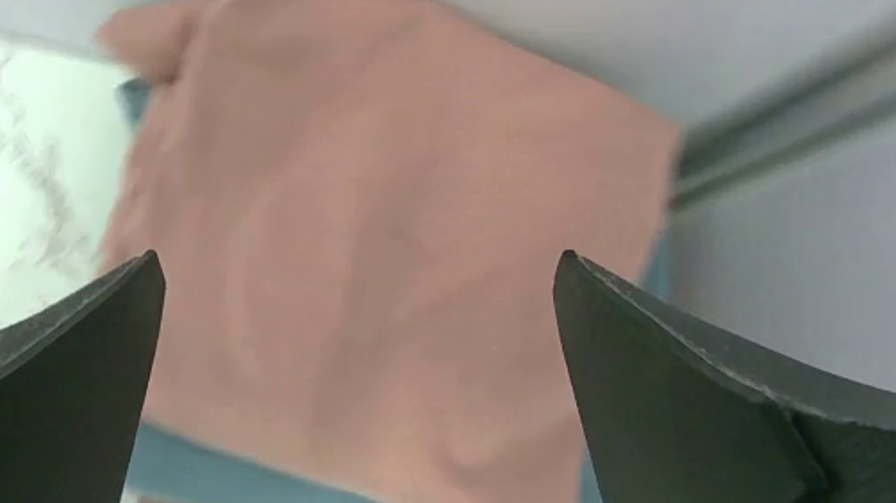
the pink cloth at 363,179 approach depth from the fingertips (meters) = 0.114
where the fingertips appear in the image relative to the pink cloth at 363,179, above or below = below
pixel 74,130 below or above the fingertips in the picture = above
